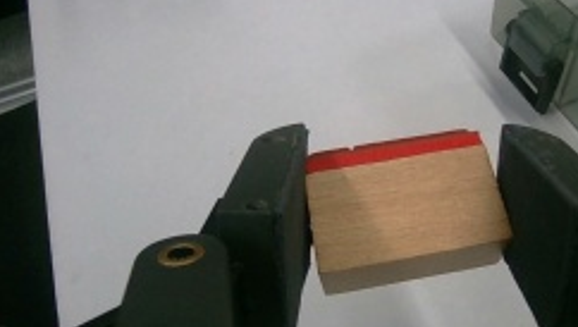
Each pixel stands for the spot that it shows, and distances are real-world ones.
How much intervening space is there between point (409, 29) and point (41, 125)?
160 millimetres

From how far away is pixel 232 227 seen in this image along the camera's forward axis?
7.4 cm

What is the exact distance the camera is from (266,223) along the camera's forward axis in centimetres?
7.3

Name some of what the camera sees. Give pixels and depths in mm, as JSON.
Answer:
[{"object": "small wooden block", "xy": [407, 218], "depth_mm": 93}]

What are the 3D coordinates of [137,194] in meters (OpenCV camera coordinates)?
(-0.055, 0.012, 0.200)

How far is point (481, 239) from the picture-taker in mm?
89

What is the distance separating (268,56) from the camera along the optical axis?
231mm

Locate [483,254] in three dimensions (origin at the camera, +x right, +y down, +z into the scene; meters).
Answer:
(0.036, 0.017, 0.092)

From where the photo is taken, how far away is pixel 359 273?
0.091 metres

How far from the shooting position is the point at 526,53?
0.173 metres

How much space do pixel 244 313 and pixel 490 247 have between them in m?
0.045

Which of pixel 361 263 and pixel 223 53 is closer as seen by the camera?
pixel 361 263

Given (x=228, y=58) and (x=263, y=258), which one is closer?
(x=263, y=258)

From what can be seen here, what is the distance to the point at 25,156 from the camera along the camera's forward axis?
318 millimetres

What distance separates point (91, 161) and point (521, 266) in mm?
175

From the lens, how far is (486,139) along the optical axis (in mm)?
184

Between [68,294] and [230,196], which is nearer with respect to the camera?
[230,196]

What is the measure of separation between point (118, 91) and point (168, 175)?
2.16 inches
